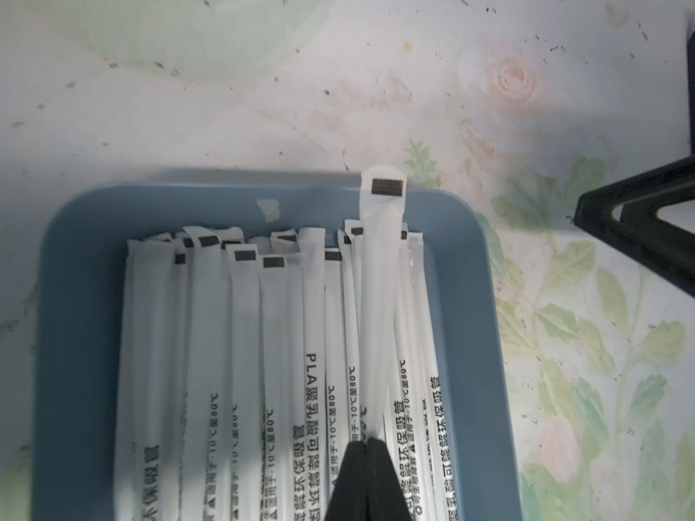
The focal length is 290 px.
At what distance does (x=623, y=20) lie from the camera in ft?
0.883

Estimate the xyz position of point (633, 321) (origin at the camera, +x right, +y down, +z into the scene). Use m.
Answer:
(0.224, 0.045, 0.212)

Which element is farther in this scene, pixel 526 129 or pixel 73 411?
pixel 526 129

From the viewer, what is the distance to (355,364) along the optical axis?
0.155 m

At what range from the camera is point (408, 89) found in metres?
0.204

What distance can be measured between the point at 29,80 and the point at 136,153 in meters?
0.055

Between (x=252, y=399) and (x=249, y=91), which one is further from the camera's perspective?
(x=249, y=91)

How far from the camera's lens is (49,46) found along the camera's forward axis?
16.3cm

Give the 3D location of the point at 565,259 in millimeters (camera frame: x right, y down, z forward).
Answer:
(163, 0, 208)

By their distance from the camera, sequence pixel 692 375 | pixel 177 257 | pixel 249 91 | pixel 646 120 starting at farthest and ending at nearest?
pixel 646 120, pixel 692 375, pixel 249 91, pixel 177 257

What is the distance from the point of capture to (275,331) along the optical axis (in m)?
0.148

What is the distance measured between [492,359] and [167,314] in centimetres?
16.3

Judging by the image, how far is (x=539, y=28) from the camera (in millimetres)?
242

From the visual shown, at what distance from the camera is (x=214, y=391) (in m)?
0.137

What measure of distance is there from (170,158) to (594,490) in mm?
329

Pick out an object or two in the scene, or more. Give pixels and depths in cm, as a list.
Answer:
- storage box (78,271): 12.5 cm

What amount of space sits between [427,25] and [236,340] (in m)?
0.236

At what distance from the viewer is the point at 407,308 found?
166mm
